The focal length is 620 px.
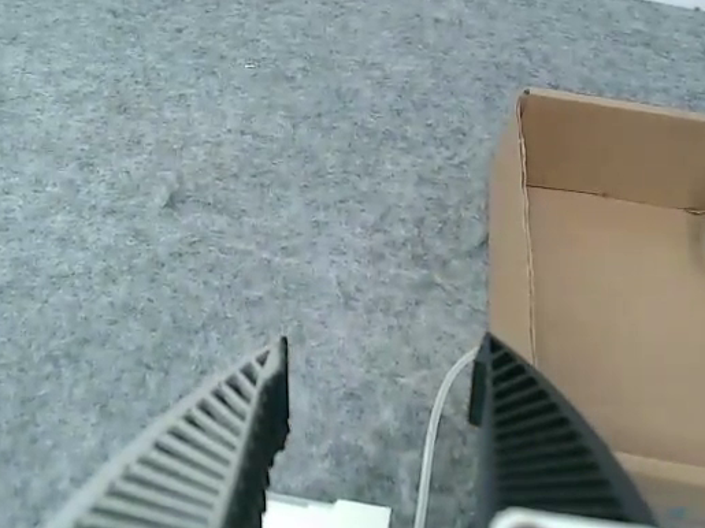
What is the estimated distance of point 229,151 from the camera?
283 mm

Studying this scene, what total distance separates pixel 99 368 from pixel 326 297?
3.33 inches

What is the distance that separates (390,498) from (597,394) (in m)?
0.09

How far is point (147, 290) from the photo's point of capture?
235mm

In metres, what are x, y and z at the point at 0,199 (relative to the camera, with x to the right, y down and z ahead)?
(-0.145, -0.027, 0.257)

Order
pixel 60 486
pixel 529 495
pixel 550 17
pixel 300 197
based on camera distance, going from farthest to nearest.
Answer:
pixel 550 17
pixel 300 197
pixel 60 486
pixel 529 495

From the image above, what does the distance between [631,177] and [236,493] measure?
0.25 m

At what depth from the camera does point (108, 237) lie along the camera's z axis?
249 millimetres

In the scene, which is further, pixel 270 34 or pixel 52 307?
pixel 270 34

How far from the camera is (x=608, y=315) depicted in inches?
9.93

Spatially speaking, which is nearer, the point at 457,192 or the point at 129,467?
the point at 129,467

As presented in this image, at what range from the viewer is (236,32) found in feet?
1.11

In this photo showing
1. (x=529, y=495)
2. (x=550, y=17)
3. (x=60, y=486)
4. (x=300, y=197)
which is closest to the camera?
(x=529, y=495)

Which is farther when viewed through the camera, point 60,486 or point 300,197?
point 300,197

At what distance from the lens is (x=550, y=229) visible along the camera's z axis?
27.5cm

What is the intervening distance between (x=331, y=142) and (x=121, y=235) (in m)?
0.10

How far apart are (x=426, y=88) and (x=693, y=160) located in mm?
132

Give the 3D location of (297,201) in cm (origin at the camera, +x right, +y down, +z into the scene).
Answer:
(-2.4, -2.7, 26.9)

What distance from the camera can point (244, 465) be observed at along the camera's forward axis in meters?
0.09

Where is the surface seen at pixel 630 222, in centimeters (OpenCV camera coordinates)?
(12.7, -1.9, 28.1)

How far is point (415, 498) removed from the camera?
0.20m

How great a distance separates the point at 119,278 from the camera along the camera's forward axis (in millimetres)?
237

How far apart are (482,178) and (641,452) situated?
5.25 inches
